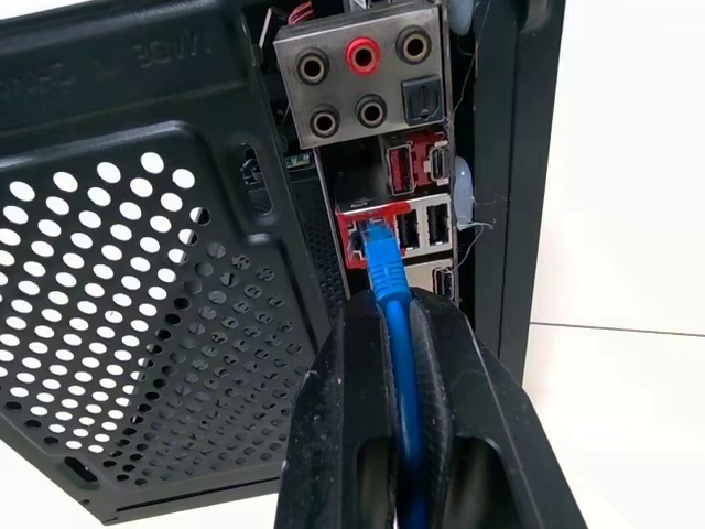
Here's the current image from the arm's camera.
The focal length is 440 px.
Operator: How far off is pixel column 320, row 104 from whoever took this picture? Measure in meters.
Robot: 0.10 meters.
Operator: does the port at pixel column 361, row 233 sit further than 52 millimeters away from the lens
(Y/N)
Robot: Y.
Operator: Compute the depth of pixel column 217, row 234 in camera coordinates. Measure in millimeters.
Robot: 114 millimeters.
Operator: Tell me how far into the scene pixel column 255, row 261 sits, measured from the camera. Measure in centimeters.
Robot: 12 centimeters.
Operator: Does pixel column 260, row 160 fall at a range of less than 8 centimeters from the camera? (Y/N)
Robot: N.
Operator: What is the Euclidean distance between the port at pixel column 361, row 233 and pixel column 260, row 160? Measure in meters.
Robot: 0.03 meters.
